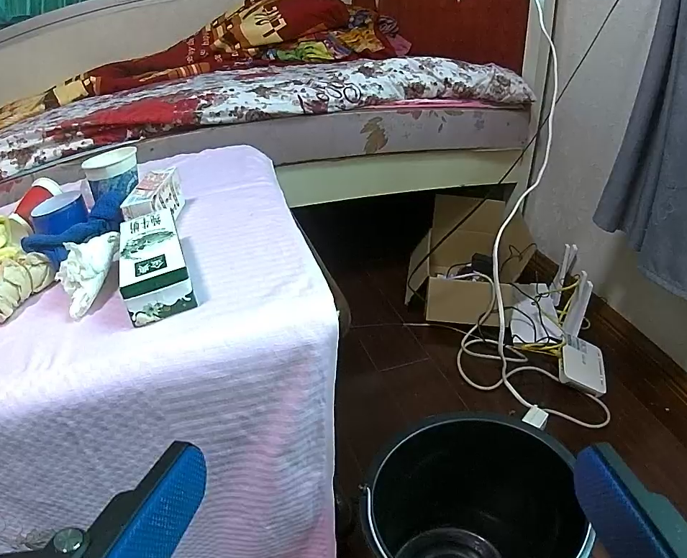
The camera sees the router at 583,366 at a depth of eighty-one centimetres.
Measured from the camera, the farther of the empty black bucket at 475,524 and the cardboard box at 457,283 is the cardboard box.
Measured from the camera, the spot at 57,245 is thirty-eight centimetres away.
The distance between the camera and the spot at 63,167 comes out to seventy-one centimetres.
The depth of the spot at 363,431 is seventy-six centimetres.
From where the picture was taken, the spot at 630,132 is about sixty-two centimetres away.
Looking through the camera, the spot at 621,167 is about sixty-five centimetres away.
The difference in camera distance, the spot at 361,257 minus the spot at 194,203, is seventy-seven centimetres.
